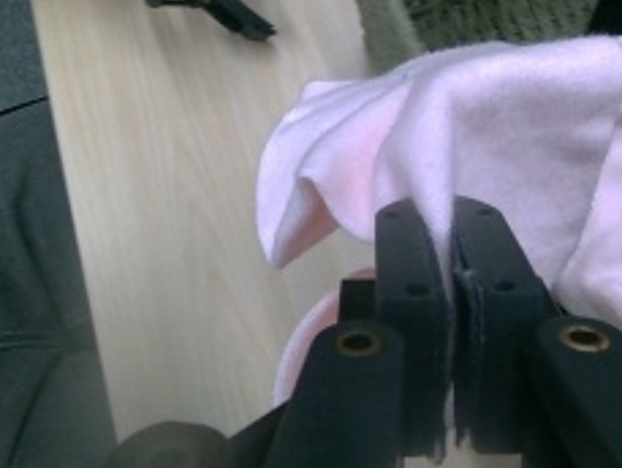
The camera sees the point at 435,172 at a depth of 11.0 cm.
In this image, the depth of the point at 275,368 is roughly 31.6 cm.
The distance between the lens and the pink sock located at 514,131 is 12.3 cm.
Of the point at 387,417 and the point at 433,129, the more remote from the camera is the point at 433,129.
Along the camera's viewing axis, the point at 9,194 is 45.8 cm out.
